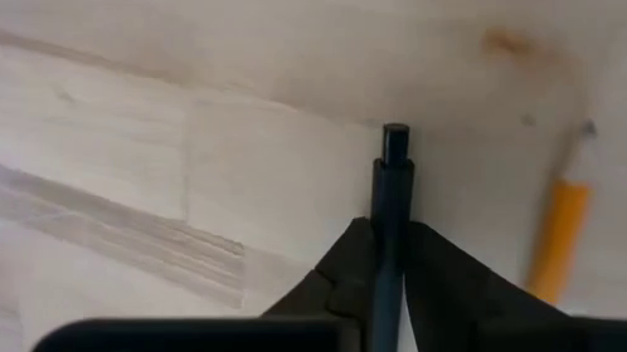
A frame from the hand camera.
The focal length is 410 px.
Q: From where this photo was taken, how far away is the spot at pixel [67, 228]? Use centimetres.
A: approximately 12.3 cm
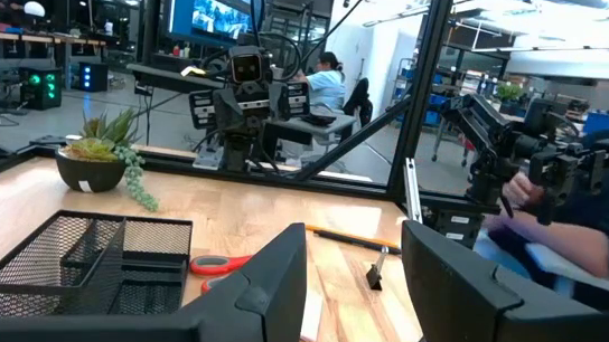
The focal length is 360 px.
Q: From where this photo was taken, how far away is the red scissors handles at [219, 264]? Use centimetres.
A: approximately 44.5 cm
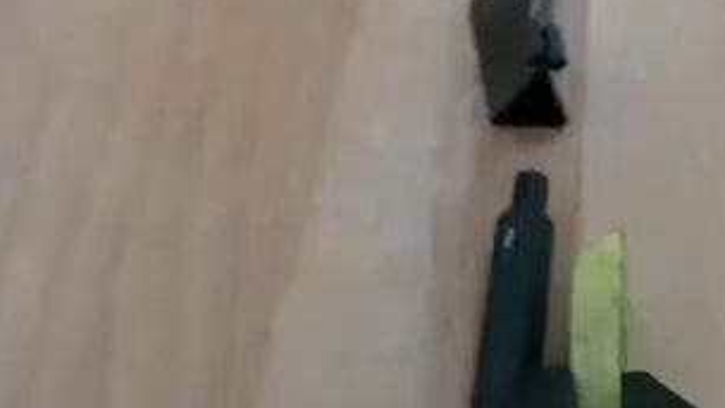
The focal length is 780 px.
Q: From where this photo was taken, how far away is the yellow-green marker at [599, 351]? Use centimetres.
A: approximately 10.1 cm
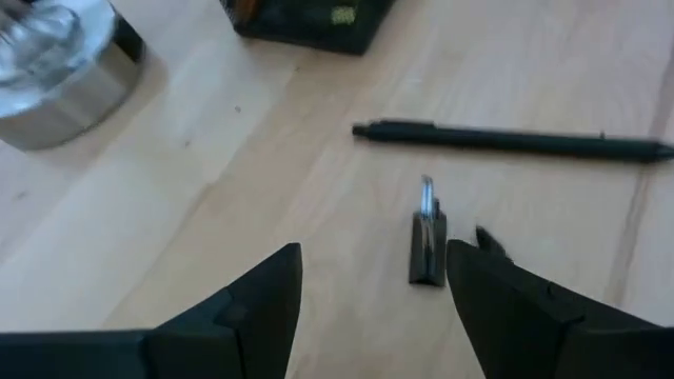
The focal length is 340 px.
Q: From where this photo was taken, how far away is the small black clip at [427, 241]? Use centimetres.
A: approximately 14.6 cm
